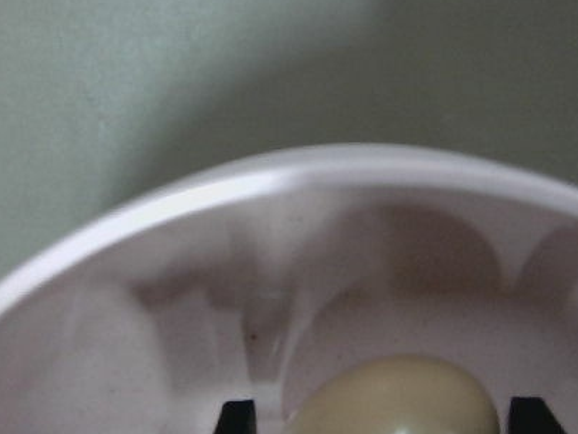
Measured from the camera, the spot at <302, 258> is 15.7 cm away.
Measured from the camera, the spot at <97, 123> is 15.0 cm away.
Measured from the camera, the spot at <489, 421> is 14.4 cm away.
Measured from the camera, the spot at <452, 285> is 16.0 cm away.
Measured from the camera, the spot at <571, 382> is 16.8 cm away.
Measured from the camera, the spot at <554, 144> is 14.9 cm away.
